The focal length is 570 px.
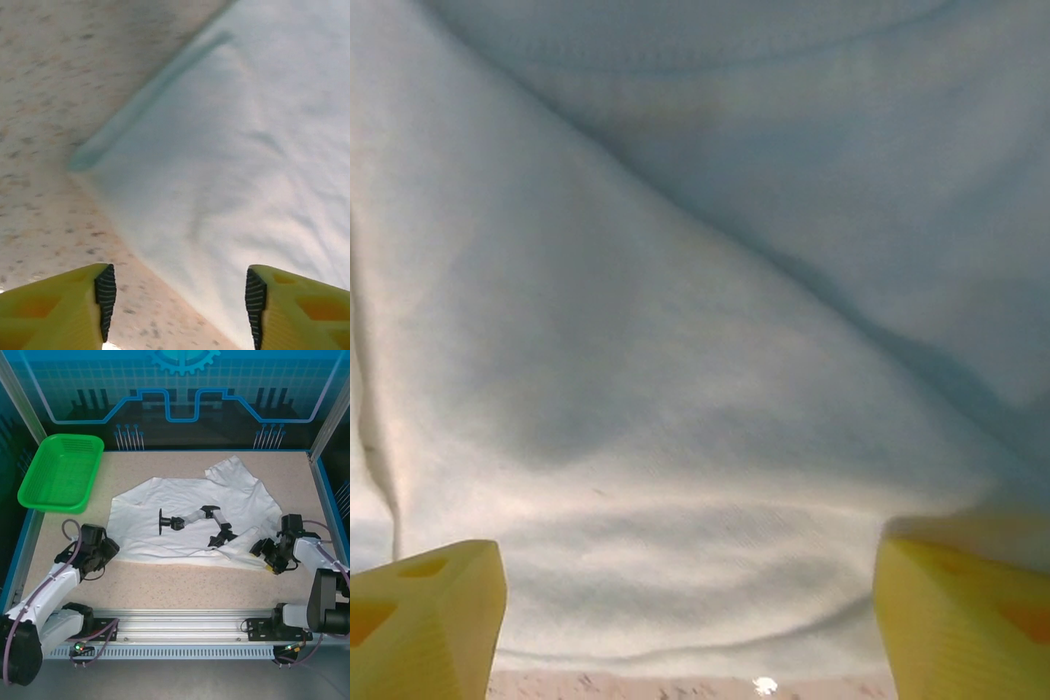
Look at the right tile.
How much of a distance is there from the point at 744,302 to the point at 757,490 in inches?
1.35

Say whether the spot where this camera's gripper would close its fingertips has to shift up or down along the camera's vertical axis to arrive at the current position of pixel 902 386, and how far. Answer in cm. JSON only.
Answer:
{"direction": "up", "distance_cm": 3.0}

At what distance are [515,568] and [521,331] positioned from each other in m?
0.064

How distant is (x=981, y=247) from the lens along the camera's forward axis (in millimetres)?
71

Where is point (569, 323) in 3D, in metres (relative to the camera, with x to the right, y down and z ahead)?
(-0.022, -0.005, 0.097)

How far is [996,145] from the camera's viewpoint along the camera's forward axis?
6.6 cm

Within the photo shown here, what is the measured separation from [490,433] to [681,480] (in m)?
0.042

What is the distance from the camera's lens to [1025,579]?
0.075m

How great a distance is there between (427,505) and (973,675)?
12.0cm

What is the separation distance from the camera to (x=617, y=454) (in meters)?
0.106

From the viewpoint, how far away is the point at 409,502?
0.137 metres

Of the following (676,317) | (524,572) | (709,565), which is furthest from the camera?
(524,572)

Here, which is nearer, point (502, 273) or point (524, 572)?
point (502, 273)

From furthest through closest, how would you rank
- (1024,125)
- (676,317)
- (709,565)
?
(709,565) → (676,317) → (1024,125)

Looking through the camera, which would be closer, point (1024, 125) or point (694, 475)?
point (1024, 125)

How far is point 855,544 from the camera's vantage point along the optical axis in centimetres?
9.6

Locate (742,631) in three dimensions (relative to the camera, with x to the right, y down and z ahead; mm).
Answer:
(9, 57, 115)

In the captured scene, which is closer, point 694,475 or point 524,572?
point 694,475

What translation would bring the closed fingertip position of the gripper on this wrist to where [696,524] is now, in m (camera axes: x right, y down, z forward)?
(0.001, -0.003, 0.014)

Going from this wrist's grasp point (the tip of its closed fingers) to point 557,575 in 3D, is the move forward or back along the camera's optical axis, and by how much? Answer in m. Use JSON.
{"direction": "forward", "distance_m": 0.036}

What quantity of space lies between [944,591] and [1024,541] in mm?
18

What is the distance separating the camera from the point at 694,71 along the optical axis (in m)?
0.074

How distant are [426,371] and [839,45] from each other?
3.76 inches

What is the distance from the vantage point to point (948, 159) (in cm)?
6.8

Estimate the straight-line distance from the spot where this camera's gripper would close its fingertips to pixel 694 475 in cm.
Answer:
1.6

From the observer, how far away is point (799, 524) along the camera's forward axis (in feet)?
0.322

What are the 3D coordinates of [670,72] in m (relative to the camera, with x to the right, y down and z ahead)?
(-0.004, -0.036, 0.075)
